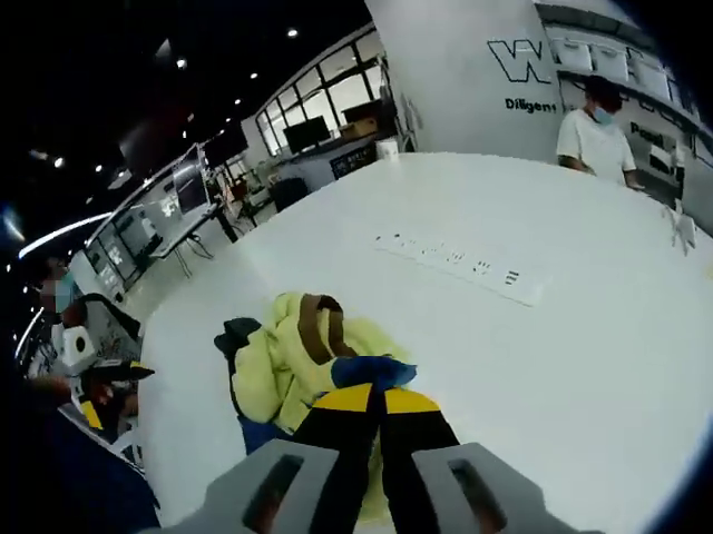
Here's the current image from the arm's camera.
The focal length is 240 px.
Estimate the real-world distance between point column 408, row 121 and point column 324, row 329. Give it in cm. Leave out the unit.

254.2

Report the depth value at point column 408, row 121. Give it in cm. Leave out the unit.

207.3

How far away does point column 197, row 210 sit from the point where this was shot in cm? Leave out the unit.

65.9

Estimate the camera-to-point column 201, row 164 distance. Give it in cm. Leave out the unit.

56.3

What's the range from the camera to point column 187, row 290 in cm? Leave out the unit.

50.4

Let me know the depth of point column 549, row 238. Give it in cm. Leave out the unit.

28.2

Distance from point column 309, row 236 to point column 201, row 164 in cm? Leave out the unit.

51.3

